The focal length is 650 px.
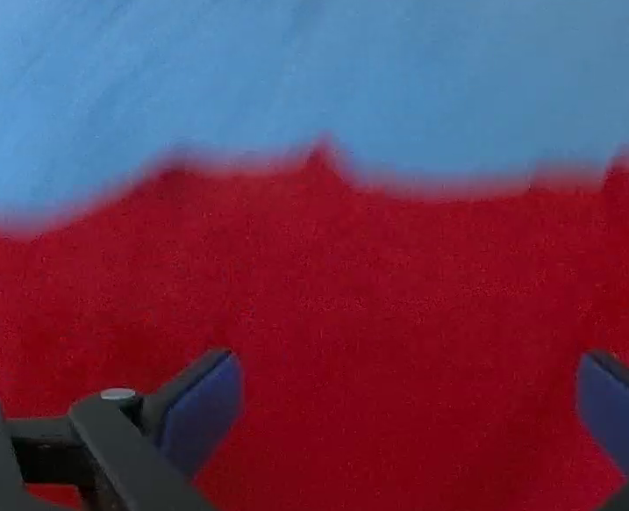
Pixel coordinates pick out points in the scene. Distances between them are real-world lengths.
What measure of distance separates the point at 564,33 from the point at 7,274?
0.380m

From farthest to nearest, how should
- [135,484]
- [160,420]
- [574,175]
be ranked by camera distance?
1. [574,175]
2. [160,420]
3. [135,484]

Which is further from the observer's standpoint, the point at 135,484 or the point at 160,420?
the point at 160,420

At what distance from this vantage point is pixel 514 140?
12.70 inches

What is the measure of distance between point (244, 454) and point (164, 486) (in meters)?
0.165

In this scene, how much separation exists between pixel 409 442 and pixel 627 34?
0.987 feet

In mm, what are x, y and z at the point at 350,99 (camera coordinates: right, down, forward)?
(21, -97, 398)

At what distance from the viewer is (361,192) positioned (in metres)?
0.323

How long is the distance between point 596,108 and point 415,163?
10.4 cm

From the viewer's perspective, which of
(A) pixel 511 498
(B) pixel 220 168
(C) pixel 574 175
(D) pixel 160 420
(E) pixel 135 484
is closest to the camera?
(E) pixel 135 484

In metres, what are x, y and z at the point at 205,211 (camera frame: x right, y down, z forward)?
(-0.059, -0.023, 0.347)

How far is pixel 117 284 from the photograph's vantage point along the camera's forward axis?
1.063ft

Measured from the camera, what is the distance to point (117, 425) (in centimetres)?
9.0

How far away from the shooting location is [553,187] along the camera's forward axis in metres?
0.283

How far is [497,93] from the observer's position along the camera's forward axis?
0.357m

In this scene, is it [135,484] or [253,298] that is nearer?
[135,484]

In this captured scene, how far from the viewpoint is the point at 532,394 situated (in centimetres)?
21.5

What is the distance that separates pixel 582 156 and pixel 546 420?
14.8 cm

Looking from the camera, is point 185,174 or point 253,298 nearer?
point 253,298

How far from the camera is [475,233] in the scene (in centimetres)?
27.9

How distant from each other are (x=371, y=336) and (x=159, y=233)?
146 mm

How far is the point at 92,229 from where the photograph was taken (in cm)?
36.7

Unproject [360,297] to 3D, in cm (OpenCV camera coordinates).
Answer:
(1.9, 1.7, 27.0)
